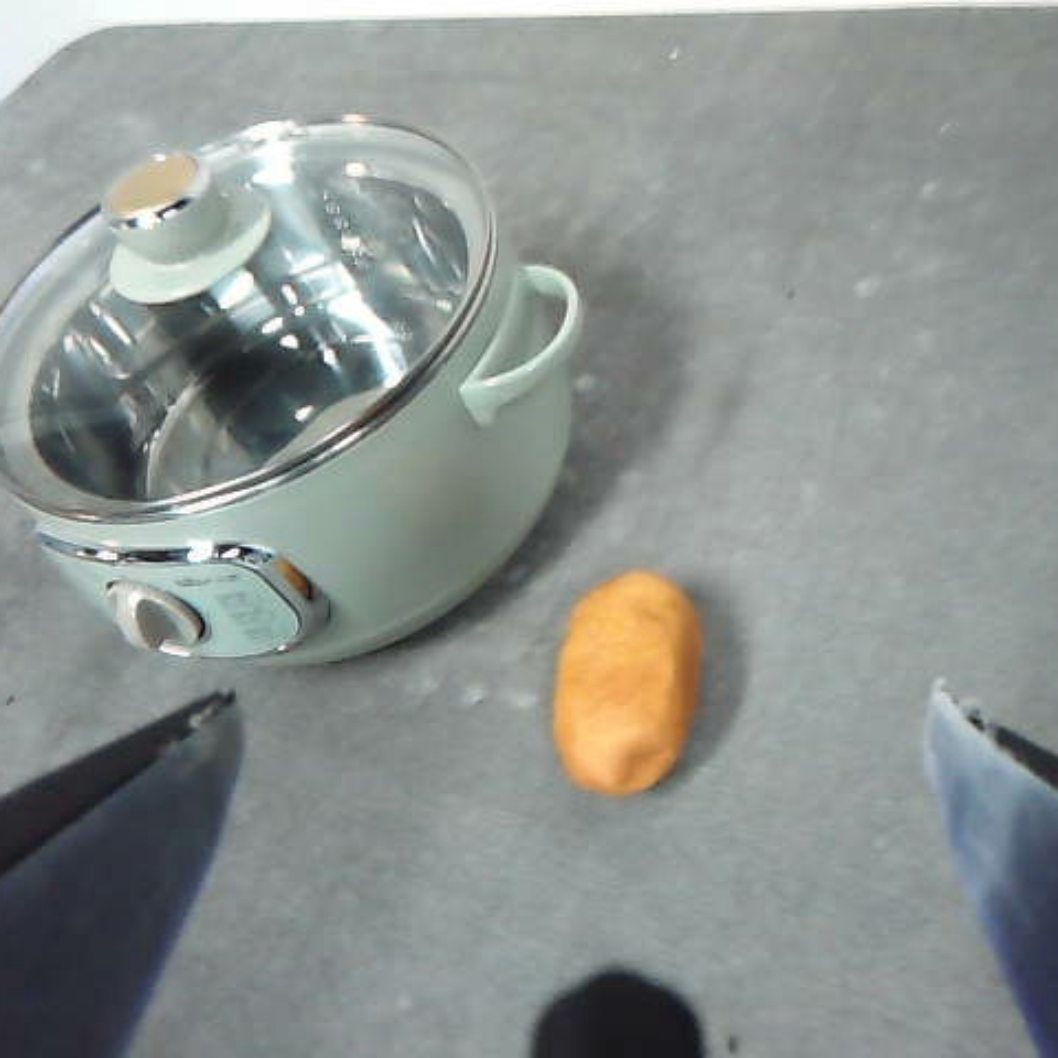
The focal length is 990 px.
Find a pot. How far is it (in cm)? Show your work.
Position in the image: (358, 519)
Opposite edges: (70, 584), (494, 208)
Size in the image = sqrt((494 - 70)^2 + (584 - 208)^2) = 567 px
Actual size ≈ 23.4 cm
Depth = focal length * actual size / size in the image = 990 * 23.4 / 567 = 40.9 cm
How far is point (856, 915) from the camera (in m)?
0.356
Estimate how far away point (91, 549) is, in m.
0.385
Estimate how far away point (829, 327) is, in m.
0.523
